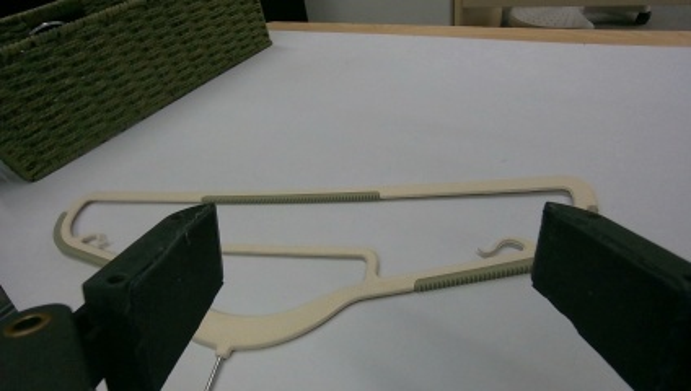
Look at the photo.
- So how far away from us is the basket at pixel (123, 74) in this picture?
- 16.0 inches
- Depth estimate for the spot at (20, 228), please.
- 12.3 inches
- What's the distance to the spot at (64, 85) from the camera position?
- 14.4 inches
